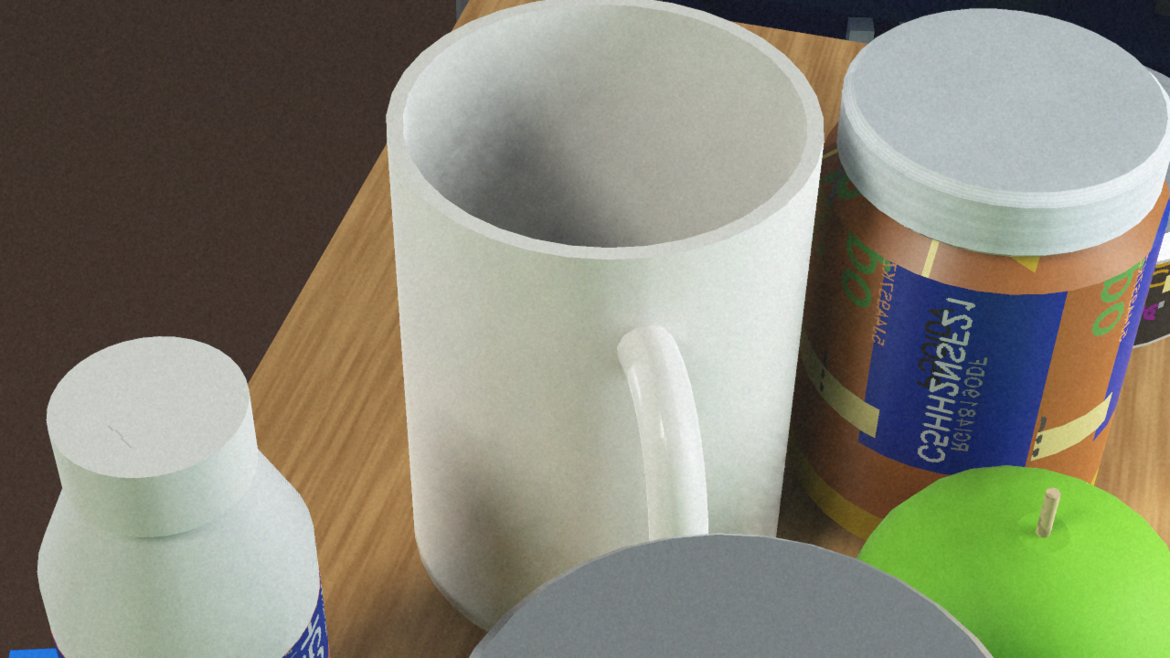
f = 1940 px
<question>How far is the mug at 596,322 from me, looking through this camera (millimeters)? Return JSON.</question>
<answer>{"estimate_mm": 328}</answer>
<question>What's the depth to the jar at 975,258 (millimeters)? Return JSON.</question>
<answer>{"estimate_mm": 353}</answer>
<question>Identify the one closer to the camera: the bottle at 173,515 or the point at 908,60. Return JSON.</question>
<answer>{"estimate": "bottle at 173,515"}</answer>
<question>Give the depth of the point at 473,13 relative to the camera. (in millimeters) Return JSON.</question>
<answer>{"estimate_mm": 561}</answer>
